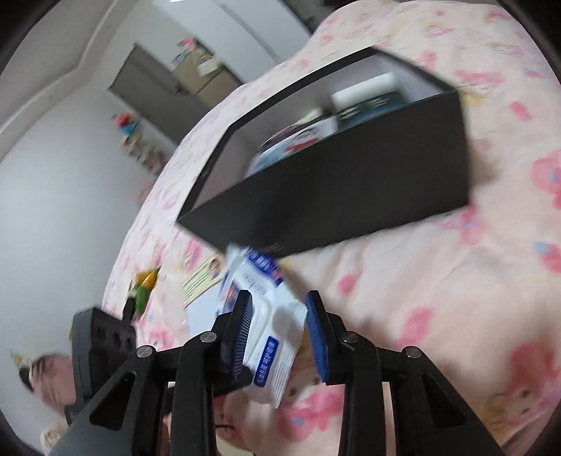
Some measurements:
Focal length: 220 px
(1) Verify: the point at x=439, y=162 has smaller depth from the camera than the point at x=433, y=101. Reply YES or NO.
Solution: NO.
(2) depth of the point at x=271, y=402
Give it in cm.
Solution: 11.6cm.
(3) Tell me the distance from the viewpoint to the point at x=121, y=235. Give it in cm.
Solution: 192.9cm.
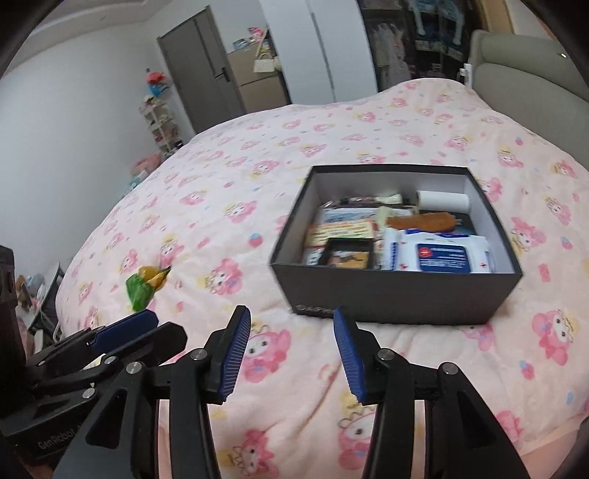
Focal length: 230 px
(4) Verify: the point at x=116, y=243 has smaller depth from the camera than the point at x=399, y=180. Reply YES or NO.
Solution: NO.
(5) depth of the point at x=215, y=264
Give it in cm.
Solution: 42.5cm.
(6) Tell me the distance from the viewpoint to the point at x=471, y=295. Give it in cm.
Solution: 18.9cm.
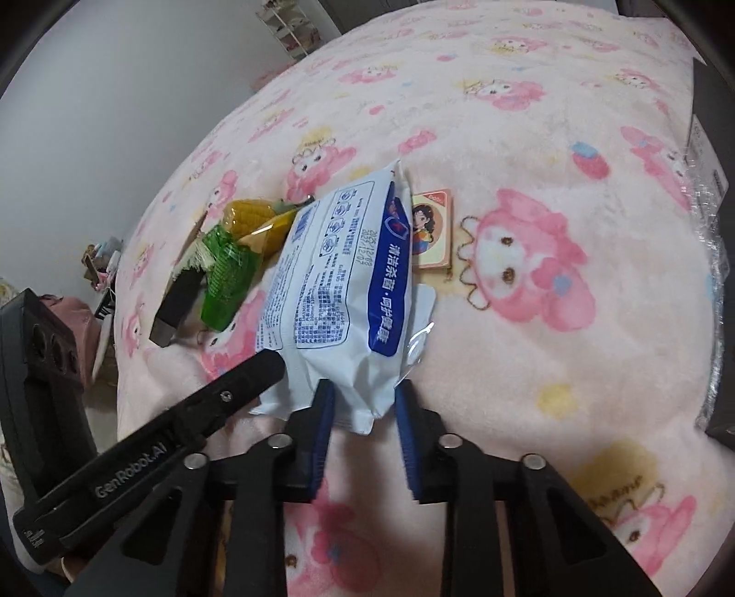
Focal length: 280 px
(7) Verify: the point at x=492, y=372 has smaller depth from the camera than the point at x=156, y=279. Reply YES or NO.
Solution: YES.
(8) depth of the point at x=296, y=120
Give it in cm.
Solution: 30.5cm.
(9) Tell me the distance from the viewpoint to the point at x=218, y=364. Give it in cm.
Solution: 17.9cm.
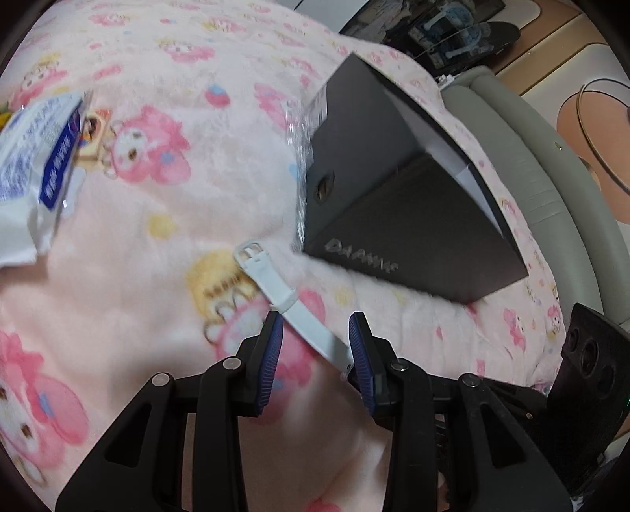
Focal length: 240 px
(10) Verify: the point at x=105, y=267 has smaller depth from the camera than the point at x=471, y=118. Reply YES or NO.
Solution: YES.
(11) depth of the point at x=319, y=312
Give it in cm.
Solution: 15.5cm.
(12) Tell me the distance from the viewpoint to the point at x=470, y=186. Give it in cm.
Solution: 35.5cm.
